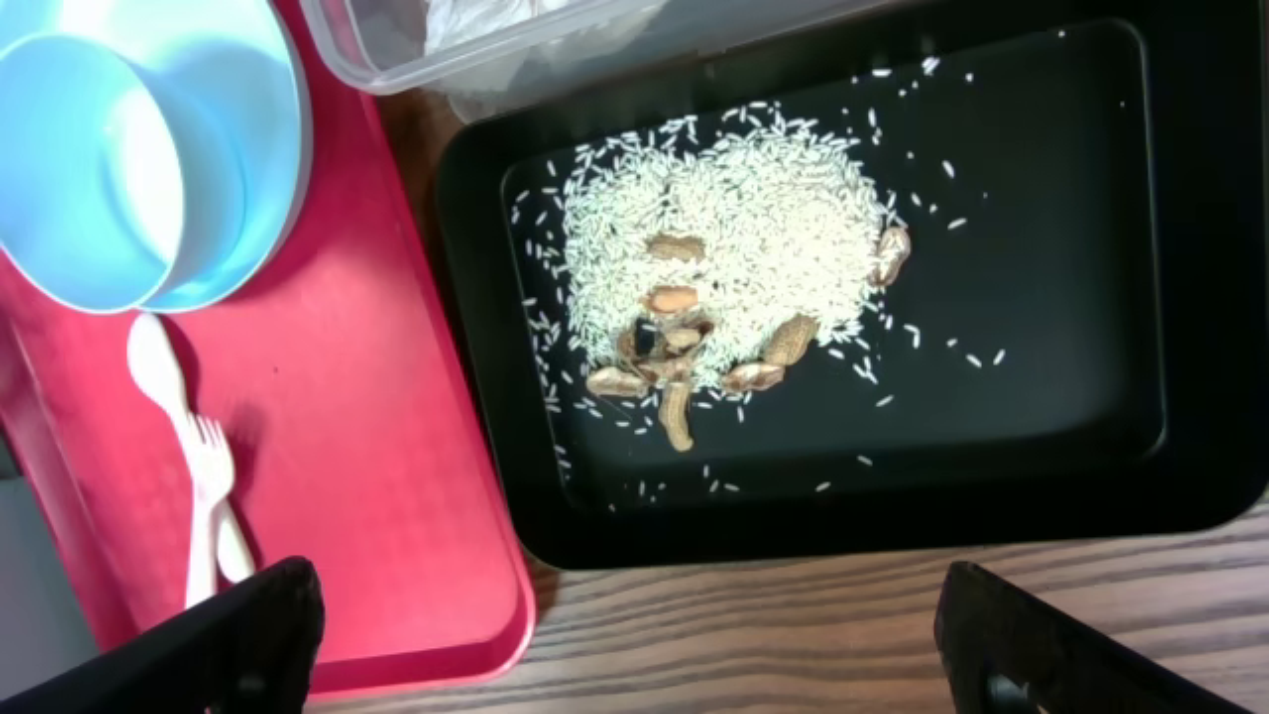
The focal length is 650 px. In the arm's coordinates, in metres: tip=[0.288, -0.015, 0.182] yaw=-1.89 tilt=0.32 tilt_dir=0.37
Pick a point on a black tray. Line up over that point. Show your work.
Black tray: pixel (1091, 439)
Going straight down, the gripper lands at: (722, 360)
Gap right in the picture ≈ 0.145 m
Gap up in the picture ≈ -0.024 m
Picture right, in the arm's axes = (cos(yaw), sin(yaw)) = (cos(-1.89), sin(-1.89)) = (-0.314, -0.949)
Picture up, in the arm's axes = (-sin(yaw), cos(yaw)) = (0.949, -0.314)
Move = gap right × picture right + gap up × picture up = 0.145 × (-0.314, -0.949) + (-0.024) × (0.949, -0.314) = (-0.068, -0.130) m
Goal = tip + move = (0.288, -0.015) + (-0.068, -0.130) = (0.220, -0.145) m
Distance to move = √((-0.068)² + (-0.130)²) = 0.147 m
Lined up before the move (within 0.02 m)? 0.147 ≥ 0.02, so no
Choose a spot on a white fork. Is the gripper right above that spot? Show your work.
White fork: pixel (209, 455)
Going straight down, the gripper lands at: (722, 360)
Gap right in the picture ≈ -0.275 m
Gap up in the picture ≈ -0.067 m
Picture right, in the arm's axes = (cos(yaw), sin(yaw)) = (cos(-1.89), sin(-1.89)) = (-0.314, -0.949)
Picture up, in the arm's axes = (-sin(yaw), cos(yaw)) = (0.949, -0.314)
Move = gap right × picture right + gap up × picture up = -0.275 × (-0.314, -0.949) + (-0.067) × (0.949, -0.314) = (0.023, 0.282) m
Goal = tip + move = (0.288, -0.015) + (0.023, 0.282) = (0.311, 0.267) m
Distance to move = √(0.023² + 0.282²) = 0.283 m
Lined up (within 0.02 m)? 0.283 ≥ 0.02, so no
